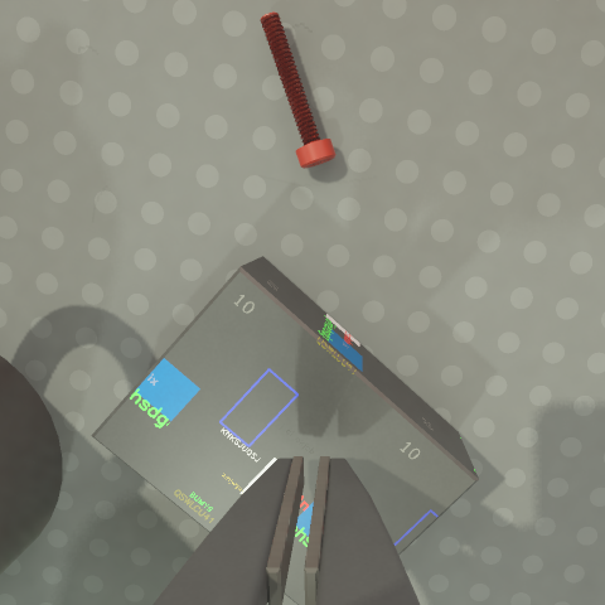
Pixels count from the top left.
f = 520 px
The gap from the gripper tips to the bolt @ column 296, row 96 is around 8.8 centimetres.
Of point column 134, row 391 and the box @ column 284, row 403, the one the claw is nearest to is the box @ column 284, row 403.
For pointing at point column 80, row 34, the required shift in the wrist image is up.
Aiming the tool tip at point column 82, row 155 without moving forward requires 6.3 centimetres to the left and 6.8 centimetres up.
